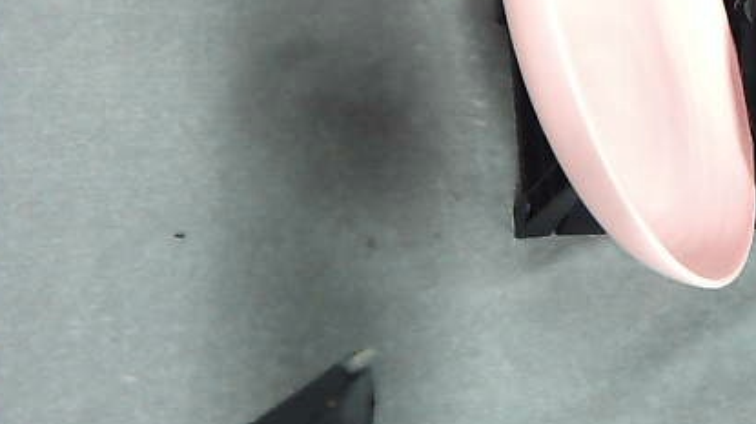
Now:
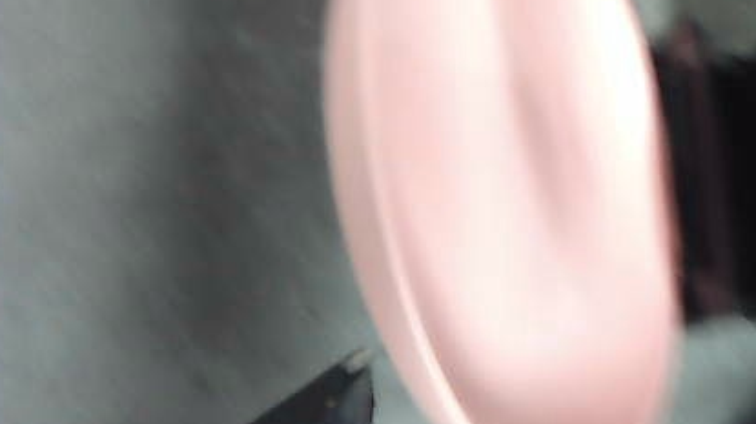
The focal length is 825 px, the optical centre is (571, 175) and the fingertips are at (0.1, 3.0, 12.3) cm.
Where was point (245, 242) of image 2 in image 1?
[403, 139]
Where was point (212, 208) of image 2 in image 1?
[378, 112]
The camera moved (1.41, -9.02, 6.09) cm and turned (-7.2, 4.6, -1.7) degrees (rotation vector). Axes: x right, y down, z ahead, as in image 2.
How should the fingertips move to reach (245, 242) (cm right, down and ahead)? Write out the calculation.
In image 1: (403, 139)
Lens distortion: small
With the camera's turn undone = (403, 139) rotated by (7.2, -4.6, 1.7) degrees = (333, 26)
Shift in y = 26 − 242 = -216 px
Pixels from centre = 26 − 175 = -149 px
Depth = (focal length × move down − pixels from centre × move ahead) / shift = (825 × (-9.02) − (-149) × 6.09) / (-216) = (-7441.5 − (-907.41)) / (-216) = -6534.09 / (-216) = 30.3 cm
Right of the camera = (x − centre x) × depth / focal length = (245 − 571) × 30.3 / 825 = -12.0 cm
Down from the camera = (y − centre y) × depth / focal length = (242 − 175) × 30.3 / 825 = 2.5 cm
Offset = (right, down, depth) − fingertips = (-12.0, 2.5, 30.3) − (0.1, 3.0, 12.3) = (-12.1, -0.5, 18.0) cm
If I closed now, would that point be between the fingertips? no
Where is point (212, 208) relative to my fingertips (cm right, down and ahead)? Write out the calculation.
In image 1: (378, 112)
Lens distortion: small
With the camera's turn undone = (378, 112) rotated by (7.2, -4.6, 1.7) degrees = (306, -4)
Shift in y = -4 − 208 = -212 px
Pixels from centre = -4 − 175 = -179 px
Depth = (focal length × move down − pixels from centre × move ahead) / shift = (825 × (-9.02) − (-179) × 6.09) / (-212) = (-7441.5 − (-1090.11)) / (-212) = -6351.39 / (-212) = 30.0 cm
Right of the camera = (x − centre x) × depth / focal length = (212 − 571) × 30.0 / 825 = -13.1 cm
Down from the camera = (y − centre y) × depth / focal length = (208 − 175) × 30.0 / 825 = 1.2 cm
Offset = (right, down, depth) − fingertips = (-13.1, 1.2, 30.0) − (0.1, 3.0, 12.3) = (-13.2, -1.8, 17.7) cm
If I closed now, would that point be between the fingertips? no
